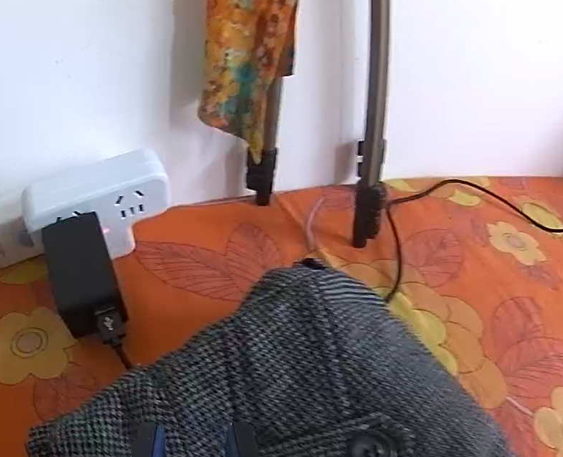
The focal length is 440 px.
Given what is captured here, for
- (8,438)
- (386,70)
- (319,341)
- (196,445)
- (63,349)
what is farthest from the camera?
(386,70)

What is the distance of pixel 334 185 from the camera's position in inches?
15.93

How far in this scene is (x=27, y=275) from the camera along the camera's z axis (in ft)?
0.925

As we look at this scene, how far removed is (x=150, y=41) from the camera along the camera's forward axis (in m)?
0.285

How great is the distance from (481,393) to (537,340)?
0.081 meters

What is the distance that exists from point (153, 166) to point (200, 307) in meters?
0.094

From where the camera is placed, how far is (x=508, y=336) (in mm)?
265

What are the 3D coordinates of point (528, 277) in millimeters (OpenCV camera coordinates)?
(208, 29, 328)

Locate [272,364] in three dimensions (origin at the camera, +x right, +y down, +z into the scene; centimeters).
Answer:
(-0.2, 4.5, 14.4)

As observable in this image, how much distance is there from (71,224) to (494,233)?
35.2 centimetres

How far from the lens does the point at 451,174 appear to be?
1.512 ft

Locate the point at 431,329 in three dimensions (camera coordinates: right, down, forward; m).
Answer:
(0.096, 0.058, 0.263)

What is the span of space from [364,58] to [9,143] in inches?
11.06

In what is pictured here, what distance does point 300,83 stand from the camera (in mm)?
344

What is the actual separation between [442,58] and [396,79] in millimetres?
60

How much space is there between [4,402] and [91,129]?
197 mm

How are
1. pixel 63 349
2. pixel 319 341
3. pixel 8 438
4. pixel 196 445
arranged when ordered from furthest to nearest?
pixel 63 349
pixel 8 438
pixel 319 341
pixel 196 445

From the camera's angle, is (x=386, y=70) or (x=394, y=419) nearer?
(x=394, y=419)

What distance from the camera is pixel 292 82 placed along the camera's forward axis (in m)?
0.341

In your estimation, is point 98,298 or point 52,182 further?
point 52,182

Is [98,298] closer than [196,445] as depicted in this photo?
No

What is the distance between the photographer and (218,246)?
32.1 centimetres

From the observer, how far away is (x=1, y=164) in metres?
0.272
